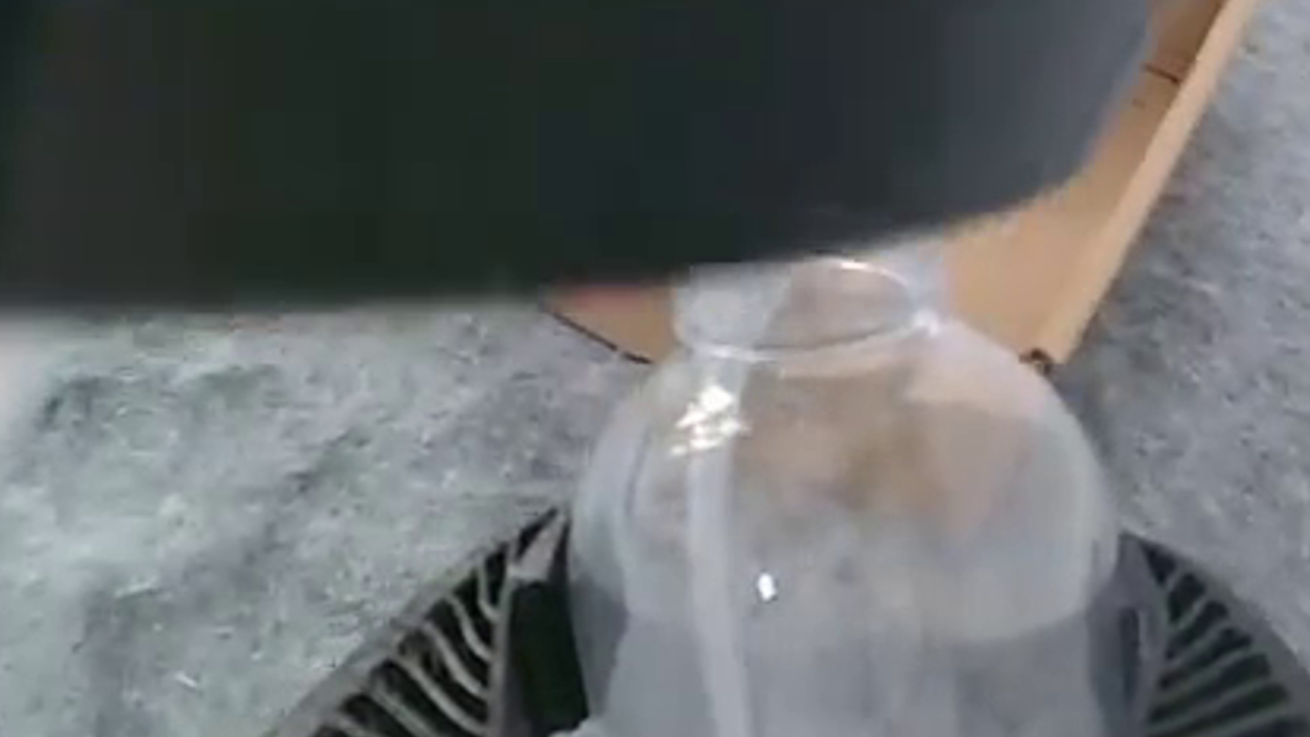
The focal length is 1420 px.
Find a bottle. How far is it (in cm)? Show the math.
Position in the image: (849, 539)
Opposite edges: (580, 635), (1112, 635)
Apparent size = 1112 - 580 = 532 px
True size ≈ 4.3 cm
Depth = focal length * true size / apparent size = 1420 * 4.3 / 532 = 11.5 cm
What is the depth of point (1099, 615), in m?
0.113
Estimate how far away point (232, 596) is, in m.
0.220
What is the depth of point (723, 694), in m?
0.112
